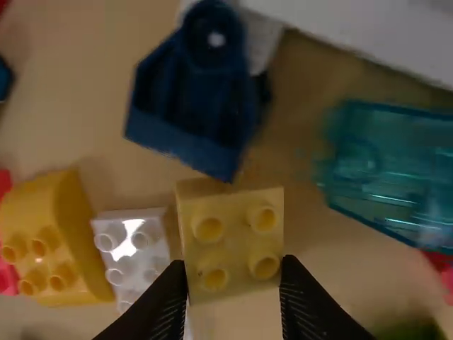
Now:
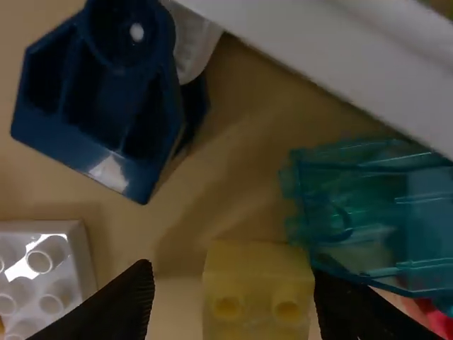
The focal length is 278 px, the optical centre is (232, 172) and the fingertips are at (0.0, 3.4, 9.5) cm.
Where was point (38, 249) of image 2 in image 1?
[139, 231]
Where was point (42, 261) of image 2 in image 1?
[142, 240]
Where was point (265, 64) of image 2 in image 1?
[321, 49]
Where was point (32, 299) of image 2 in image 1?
[135, 271]
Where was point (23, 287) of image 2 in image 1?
[128, 263]
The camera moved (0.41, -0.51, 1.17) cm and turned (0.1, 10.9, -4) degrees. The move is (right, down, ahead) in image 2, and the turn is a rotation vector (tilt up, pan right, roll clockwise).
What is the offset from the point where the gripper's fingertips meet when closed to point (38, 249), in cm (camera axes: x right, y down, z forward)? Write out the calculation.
Match in image 1: (139, 231)
Lens distortion: small
Without the rotation = (139, 231) rotated by (-0.1, -10.9, 4) degrees = (71, 228)
Shift in x = 71 - 38 = 33 px
Pixels from centre = 71 - 232 = -161 px
Depth = (focal length × move right - pixels from centre × move ahead) / shift = (278 × 0.41 - (-161) × 1.17) / 33 = (113.98 - (-188.37)) / 33 = 302.35 / 33 = 9.2 cm
Right of the camera = (x - centre x) × depth / focal length = (38 - 232) × 9.2 / 278 = -6.4 cm
Down from the camera = (y - centre y) × depth / focal length = (249 - 172) × 9.2 / 278 = 2.5 cm
From the fingertips = (right, down, depth) - fingertips = (-6.4, 2.5, 9.2) - (0.0, 3.4, 9.5) = (-6.4, -0.9, -0.3) cm
Is that point where the fingertips would close? no
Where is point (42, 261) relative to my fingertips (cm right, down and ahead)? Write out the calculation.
Match in image 1: (142, 240)
Lens distortion: small, but the shift is too small to rely on once the turn is undone
Estimated depth ≈ 9.1 cm
Right of the camera = (x - centre x) × depth / focal length = (42 - 232) × 9.1 / 278 = -6.2 cm
Down from the camera = (y - centre y) × depth / focal length = (261 - 172) × 9.1 / 278 = 2.9 cm
From the fingertips = (right, down, depth) - fingertips = (-6.2, 2.9, 9.1) - (0.0, 3.4, 9.5) = (-6.2, -0.5, -0.4) cm
Is that point where the fingertips would close? no
